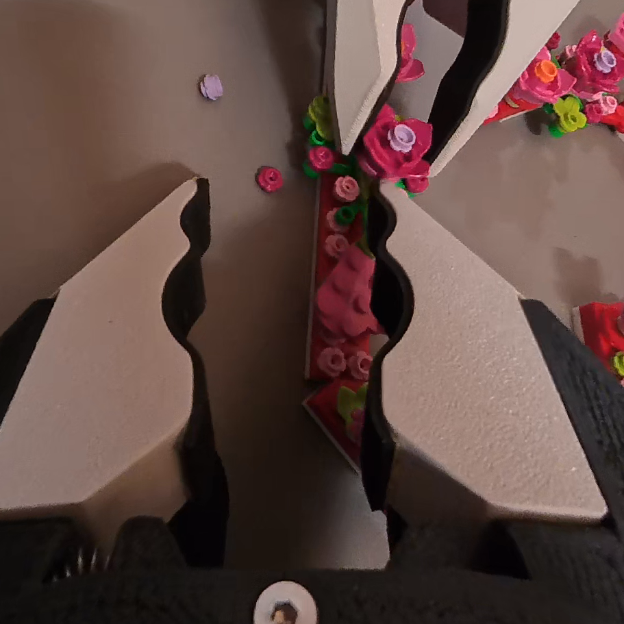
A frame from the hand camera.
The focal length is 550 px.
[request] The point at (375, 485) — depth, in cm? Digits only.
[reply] 8
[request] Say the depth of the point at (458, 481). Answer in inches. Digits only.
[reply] 3
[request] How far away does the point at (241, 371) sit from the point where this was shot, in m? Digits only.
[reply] 0.15
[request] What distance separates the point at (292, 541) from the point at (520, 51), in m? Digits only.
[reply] 0.14
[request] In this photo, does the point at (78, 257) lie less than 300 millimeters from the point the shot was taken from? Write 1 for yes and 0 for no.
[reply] 1
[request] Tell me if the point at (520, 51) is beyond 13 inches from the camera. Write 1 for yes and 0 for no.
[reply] 0
